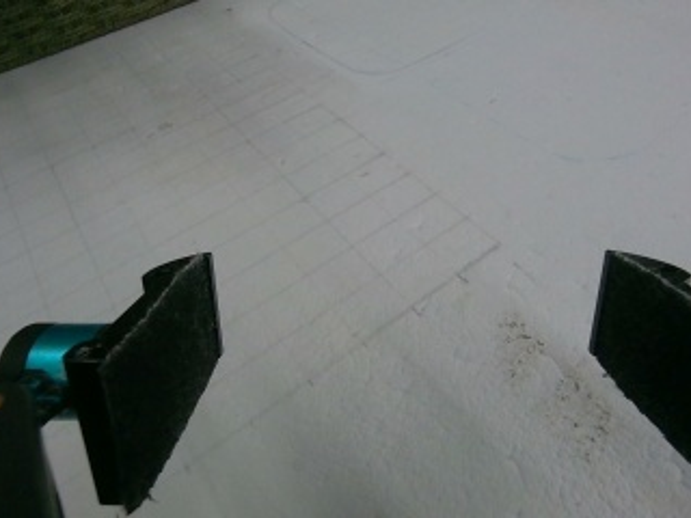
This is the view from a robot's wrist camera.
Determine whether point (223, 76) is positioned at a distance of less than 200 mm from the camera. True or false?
False.
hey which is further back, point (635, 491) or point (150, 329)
Point (635, 491).
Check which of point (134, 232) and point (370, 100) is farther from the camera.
Point (370, 100).
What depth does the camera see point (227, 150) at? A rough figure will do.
252 mm.
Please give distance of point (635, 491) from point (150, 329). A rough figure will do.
140 mm.
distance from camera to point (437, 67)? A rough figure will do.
280 mm.
